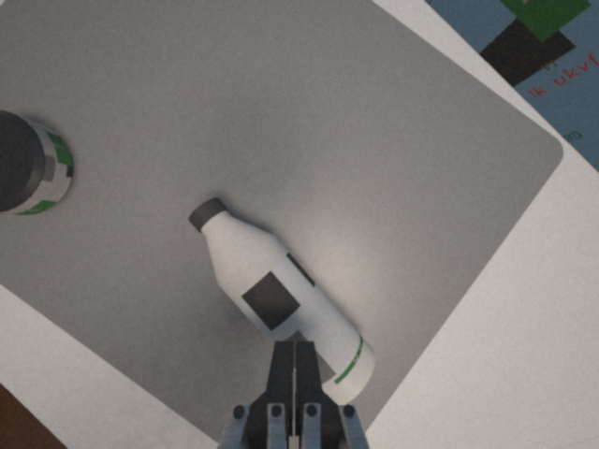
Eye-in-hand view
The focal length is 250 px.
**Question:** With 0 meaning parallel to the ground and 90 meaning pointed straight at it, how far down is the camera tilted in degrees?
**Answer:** 89

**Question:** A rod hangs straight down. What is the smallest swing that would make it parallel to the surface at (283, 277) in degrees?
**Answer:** 55

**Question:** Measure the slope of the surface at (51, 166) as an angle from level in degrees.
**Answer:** 90

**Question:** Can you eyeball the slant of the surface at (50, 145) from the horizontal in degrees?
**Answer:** 90

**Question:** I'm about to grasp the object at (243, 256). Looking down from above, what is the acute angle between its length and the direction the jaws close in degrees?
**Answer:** 49

